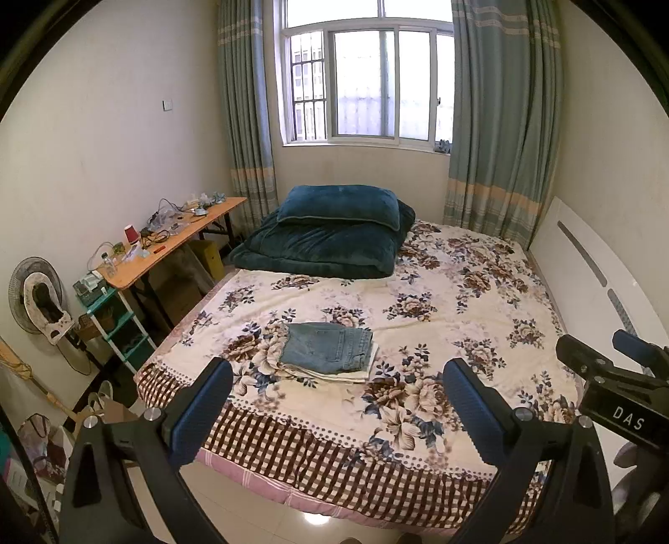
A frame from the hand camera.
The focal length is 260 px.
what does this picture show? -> a small bedroom seen past dark gripper arms, with a big bed in the middle and a cluttered desk off to the left.
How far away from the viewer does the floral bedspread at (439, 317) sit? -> ~1014mm
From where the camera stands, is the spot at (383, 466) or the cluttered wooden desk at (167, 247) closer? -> The spot at (383, 466)
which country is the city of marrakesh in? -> morocco
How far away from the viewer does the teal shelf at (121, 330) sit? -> ~1094mm
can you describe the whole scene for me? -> it's a bedroom with pale walls, and a bed with a flowery cover takes up most of the floor. folded clothes and dark teal bedding sit on the bed, under a bright window with long striped curtains. a narrow desk, a fan and a small shelf are along the left side, and black robot gripper parts poke in at the bottom.
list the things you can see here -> a bed, folded clothes, a pillow and quilt, curtains, a window, a desk, a fan, a small shelf and some gripper arms.
